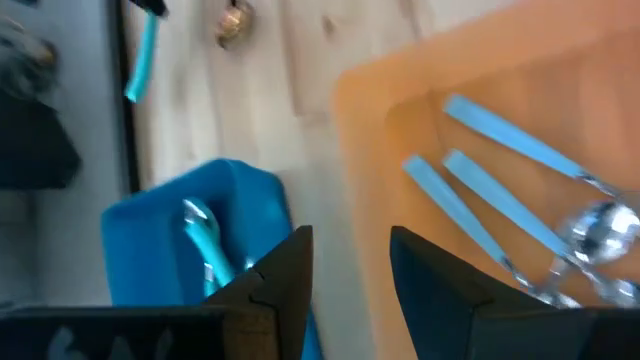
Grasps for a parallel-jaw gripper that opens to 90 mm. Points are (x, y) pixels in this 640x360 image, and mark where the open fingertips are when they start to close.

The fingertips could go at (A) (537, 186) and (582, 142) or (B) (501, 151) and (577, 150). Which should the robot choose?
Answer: A

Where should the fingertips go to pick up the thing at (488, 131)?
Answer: [[509, 167], [545, 124]]

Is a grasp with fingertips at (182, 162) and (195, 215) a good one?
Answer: Yes

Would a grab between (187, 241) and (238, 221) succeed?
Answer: Yes

